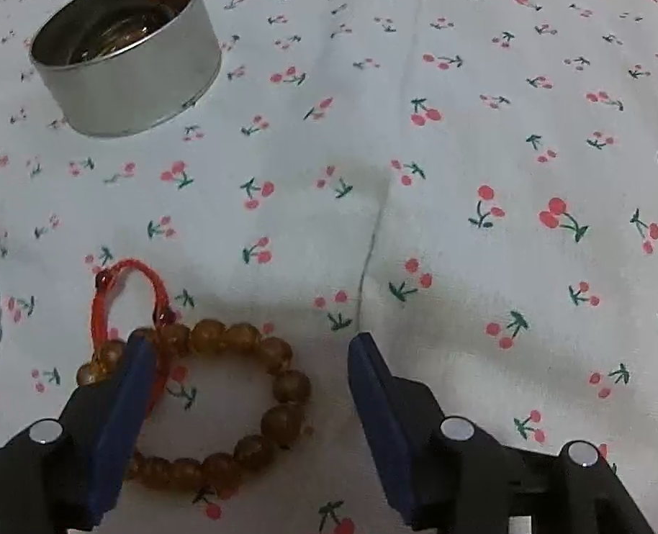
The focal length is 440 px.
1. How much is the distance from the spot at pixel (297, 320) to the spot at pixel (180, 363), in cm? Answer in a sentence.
The distance of the spot at pixel (297, 320) from the spot at pixel (180, 363) is about 4.3 cm.
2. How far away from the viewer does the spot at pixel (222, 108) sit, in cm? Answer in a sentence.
The spot at pixel (222, 108) has a depth from the camera of 20.0 cm.
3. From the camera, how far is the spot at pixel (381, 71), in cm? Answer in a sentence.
Measured from the camera, the spot at pixel (381, 71) is 18.0 cm away.
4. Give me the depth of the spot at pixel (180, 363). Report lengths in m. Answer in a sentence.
The spot at pixel (180, 363) appears at a camera distance of 0.142 m.
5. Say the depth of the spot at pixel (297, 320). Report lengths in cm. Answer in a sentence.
Relative to the camera, the spot at pixel (297, 320) sits at a depth of 14.2 cm.
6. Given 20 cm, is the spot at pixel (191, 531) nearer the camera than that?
Yes.
